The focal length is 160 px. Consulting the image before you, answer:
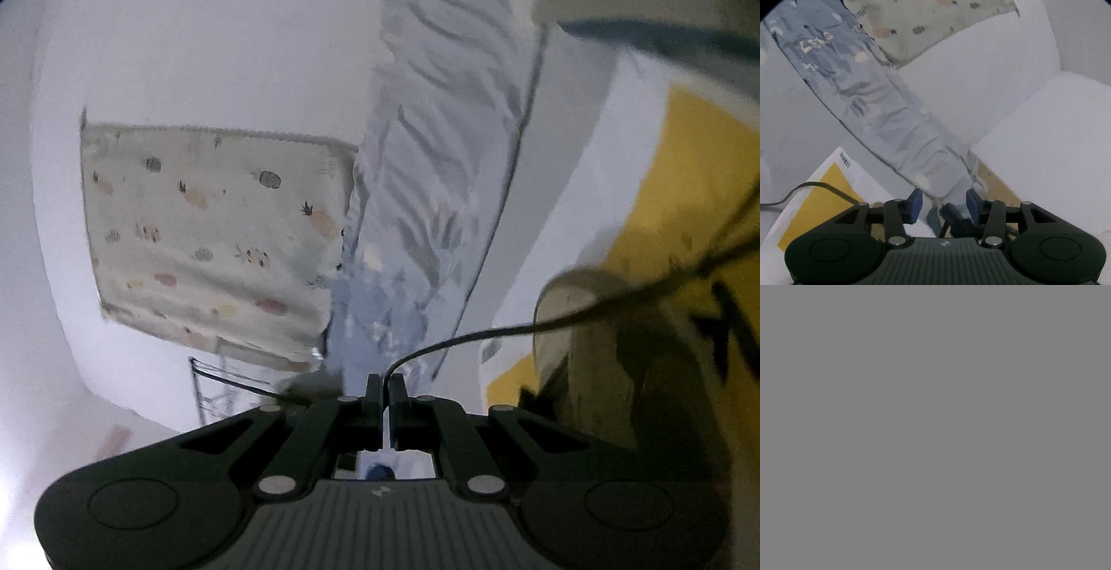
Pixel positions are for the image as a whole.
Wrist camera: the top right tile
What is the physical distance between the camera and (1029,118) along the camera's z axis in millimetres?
1601

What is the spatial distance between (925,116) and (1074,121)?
4.783 ft

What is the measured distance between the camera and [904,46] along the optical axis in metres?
1.033

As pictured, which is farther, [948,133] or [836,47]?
[948,133]

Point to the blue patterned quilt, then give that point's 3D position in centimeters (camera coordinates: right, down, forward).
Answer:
(883,114), at (-28.7, -18.2, 71.1)

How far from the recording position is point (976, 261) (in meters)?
0.048

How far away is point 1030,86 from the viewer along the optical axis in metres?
1.729

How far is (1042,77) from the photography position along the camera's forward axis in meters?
1.737

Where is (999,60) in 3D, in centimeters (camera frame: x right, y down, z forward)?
(55.5, -94.2, 141.6)

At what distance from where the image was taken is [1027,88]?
172.2 centimetres

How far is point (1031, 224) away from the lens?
0.068m

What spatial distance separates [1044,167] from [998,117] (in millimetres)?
803

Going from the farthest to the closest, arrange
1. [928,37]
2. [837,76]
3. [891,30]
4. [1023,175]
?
[1023,175] > [928,37] > [891,30] > [837,76]

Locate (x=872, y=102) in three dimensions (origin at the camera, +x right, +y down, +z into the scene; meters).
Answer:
(-0.331, -0.230, 0.673)

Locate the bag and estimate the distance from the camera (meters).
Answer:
(825, 197), 0.189 meters

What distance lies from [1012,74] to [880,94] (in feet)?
4.811

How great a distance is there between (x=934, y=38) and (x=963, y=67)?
37.6 centimetres

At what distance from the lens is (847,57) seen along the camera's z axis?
22.03 inches

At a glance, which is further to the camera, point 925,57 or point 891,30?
point 925,57
